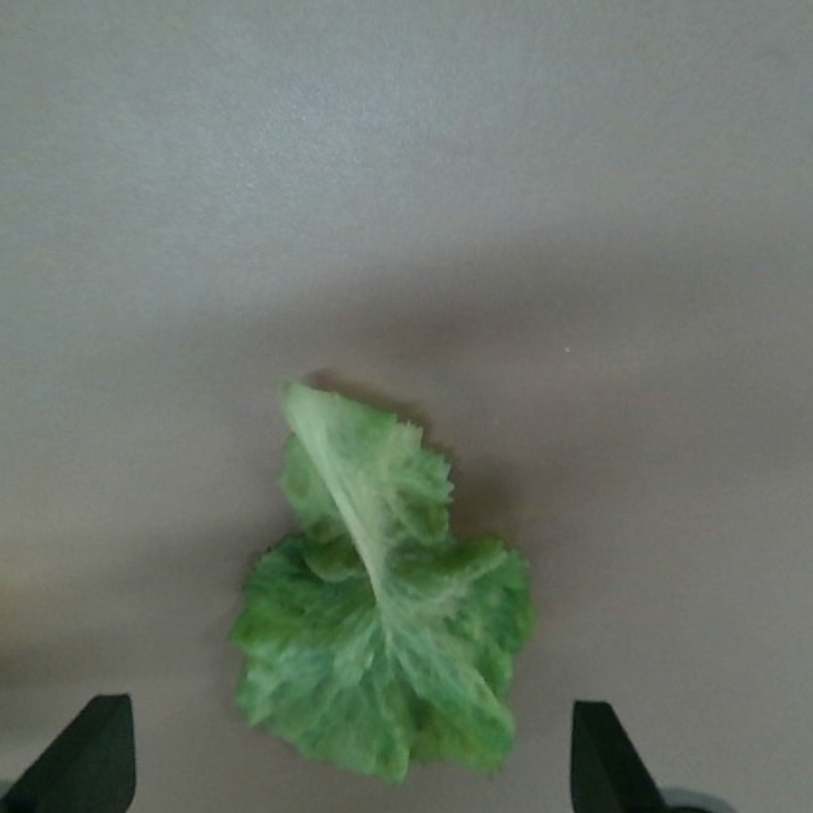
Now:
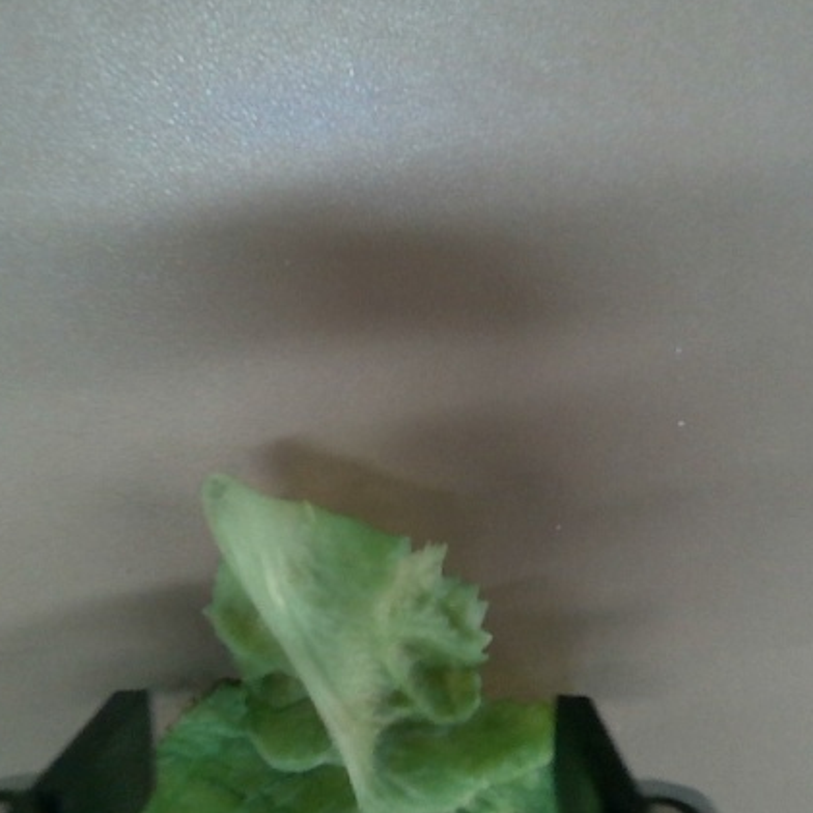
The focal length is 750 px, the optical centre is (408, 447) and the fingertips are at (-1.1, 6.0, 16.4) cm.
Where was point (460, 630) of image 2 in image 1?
[433, 481]
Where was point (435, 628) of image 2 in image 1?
[417, 479]
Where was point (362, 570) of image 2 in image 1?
[369, 433]
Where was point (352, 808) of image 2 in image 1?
[373, 607]
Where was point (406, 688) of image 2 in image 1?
[402, 519]
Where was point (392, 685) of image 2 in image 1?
[393, 516]
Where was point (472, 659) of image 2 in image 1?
[442, 500]
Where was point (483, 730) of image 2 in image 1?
[455, 555]
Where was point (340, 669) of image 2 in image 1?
[360, 499]
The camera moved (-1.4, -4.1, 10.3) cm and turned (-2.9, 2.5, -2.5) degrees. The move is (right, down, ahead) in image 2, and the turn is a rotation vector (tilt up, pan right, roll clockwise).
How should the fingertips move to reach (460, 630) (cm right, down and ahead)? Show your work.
Match in image 1: (433, 481)
Lens distortion: small
Without the rotation = (433, 481) rotated by (2.9, -2.5, 2.5) degrees = (400, 443)
Shift in y = 443 − 630 = -187 px
Pixels from centre = 443 − 447 = -4 px
Depth = (focal length × move down − pixels from centre × move ahead) / shift = (750 × (-4.1) − (-4) × 10.3) / (-187) = (-3075 − (-41.2)) / (-187) = -3033.8 / (-187) = 16.2 cm
Right of the camera = (x − centre x) × depth / focal length = (460 − 408) × 16.2 / 750 = 1.1 cm
Down from the camera = (y − centre y) × depth / focal length = (630 − 447) × 16.2 / 750 = 4.0 cm
Offset = (right, down, depth) − fingertips = (1.1, 4.0, 16.2) − (-1.1, 6.0, 16.4) = (2.2, -2.0, -0.2) cm
Between the fingers? no
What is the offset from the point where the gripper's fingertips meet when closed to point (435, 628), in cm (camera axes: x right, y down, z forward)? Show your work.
Match in image 1: (417, 479)
Lens distortion: small
Without the rotation = (417, 479) rotated by (2.9, -2.5, 2.5) degrees = (384, 441)
Shift in y = 441 − 628 = -187 px
Pixels from centre = 441 − 447 = -6 px
Depth = (focal length × move down − pixels from centre × move ahead) / shift = (750 × (-4.1) − (-6) × 10.3) / (-187) = (-3075 − (-61.8)) / (-187) = -3013.2 / (-187) = 16.1 cm
Right of the camera = (x − centre x) × depth / focal length = (435 − 408) × 16.1 / 750 = 0.6 cm
Down from the camera = (y − centre y) × depth / focal length = (628 − 447) × 16.1 / 750 = 3.9 cm
Offset = (right, down, depth) − fingertips = (0.6, 3.9, 16.1) − (-1.1, 6.0, 16.4) = (1.7, -2.1, -0.3) cm
Between the fingers? no
